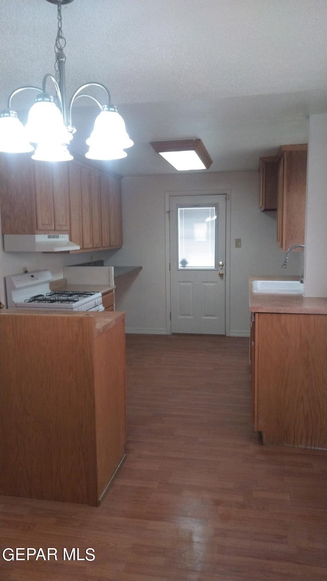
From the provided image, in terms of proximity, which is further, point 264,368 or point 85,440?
point 264,368

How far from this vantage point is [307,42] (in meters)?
1.96

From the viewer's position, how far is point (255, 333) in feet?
9.25

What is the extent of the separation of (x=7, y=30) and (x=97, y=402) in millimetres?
1784

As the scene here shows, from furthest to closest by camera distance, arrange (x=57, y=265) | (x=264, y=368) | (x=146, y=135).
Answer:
(x=57, y=265) > (x=146, y=135) > (x=264, y=368)

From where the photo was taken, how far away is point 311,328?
107 inches

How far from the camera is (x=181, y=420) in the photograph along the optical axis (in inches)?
127

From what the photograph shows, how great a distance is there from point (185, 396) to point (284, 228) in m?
1.75

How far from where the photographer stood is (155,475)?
2.50 metres

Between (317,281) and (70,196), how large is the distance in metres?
2.35

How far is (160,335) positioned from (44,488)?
3.73 metres

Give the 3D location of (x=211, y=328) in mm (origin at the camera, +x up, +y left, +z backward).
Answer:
(-524, -658, -5797)

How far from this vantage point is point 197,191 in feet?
18.3

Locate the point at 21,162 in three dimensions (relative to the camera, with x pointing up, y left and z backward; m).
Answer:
(1.00, 1.11, -3.29)

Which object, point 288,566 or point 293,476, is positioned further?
point 293,476

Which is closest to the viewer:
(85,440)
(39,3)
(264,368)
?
(39,3)

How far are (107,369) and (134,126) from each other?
183 centimetres

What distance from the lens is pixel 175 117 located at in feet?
9.39

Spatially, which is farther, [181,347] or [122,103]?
[181,347]

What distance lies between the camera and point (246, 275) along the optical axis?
5.59 meters

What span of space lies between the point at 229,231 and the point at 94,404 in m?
3.87

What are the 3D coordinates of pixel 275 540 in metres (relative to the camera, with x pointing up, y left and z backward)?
(-1.16, -0.51, -1.94)

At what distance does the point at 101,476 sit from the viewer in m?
2.26
